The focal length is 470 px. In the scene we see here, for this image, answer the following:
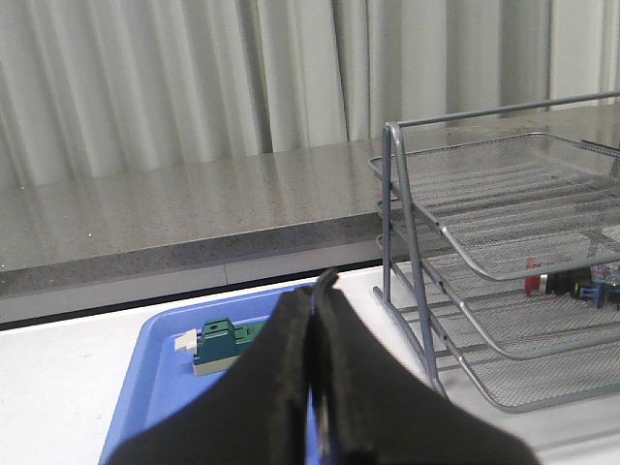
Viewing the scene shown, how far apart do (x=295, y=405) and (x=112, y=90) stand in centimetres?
128.9

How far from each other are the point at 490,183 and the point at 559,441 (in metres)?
0.31

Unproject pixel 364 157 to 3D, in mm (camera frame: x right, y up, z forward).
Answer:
(127, 126, 1117)

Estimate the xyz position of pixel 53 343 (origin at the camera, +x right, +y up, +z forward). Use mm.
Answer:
(-360, -185, 672)

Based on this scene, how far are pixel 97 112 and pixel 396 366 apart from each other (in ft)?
4.27

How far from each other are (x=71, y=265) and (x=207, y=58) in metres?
0.69

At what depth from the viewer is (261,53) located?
1217mm

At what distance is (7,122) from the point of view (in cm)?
121.1

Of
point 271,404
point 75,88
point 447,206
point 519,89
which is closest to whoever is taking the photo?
point 271,404

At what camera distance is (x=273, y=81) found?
48.32 inches

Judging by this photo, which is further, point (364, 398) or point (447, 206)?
point (447, 206)

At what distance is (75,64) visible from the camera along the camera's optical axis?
1167 mm

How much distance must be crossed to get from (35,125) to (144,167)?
0.913 feet

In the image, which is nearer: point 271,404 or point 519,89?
point 271,404

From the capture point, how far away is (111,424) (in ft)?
1.52

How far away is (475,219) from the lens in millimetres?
516

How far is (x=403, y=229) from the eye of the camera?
22.01 inches

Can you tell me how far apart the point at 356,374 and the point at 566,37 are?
1456 millimetres

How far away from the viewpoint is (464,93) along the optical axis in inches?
52.19

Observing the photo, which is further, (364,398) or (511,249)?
(511,249)

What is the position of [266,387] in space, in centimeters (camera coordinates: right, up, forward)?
(-0.7, -2.8, 7.5)

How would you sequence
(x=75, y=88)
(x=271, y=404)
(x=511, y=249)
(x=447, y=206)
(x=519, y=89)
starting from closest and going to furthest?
1. (x=271, y=404)
2. (x=511, y=249)
3. (x=447, y=206)
4. (x=75, y=88)
5. (x=519, y=89)

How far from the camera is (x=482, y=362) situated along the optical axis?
51.1cm
